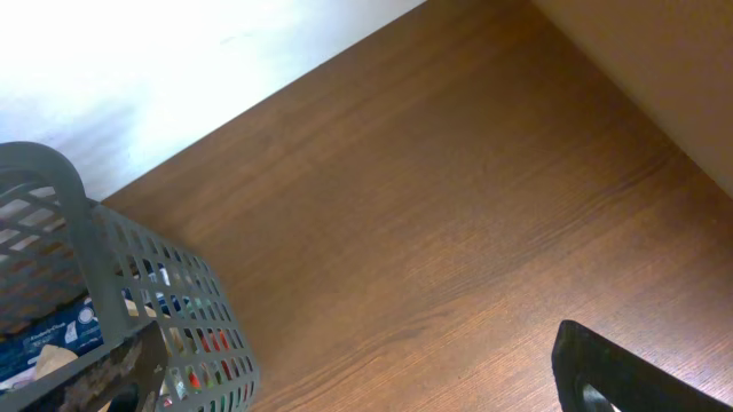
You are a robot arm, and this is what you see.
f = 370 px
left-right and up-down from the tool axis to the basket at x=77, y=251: left 19.3 cm, down 6.0 cm
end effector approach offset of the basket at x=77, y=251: 13.9 cm
